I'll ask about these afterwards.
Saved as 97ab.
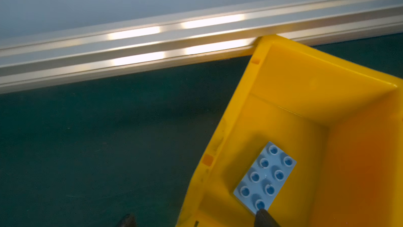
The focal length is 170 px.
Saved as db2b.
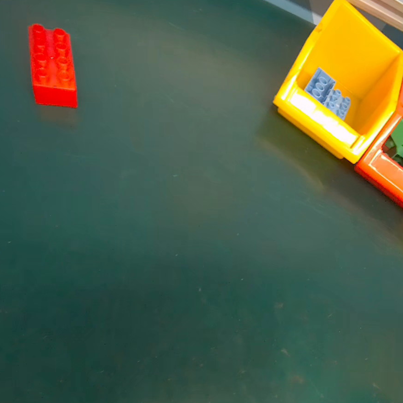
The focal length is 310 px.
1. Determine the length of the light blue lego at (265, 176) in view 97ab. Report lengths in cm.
approx. 6.0 cm
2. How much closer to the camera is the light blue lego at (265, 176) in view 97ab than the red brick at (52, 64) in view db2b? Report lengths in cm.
10.3 cm
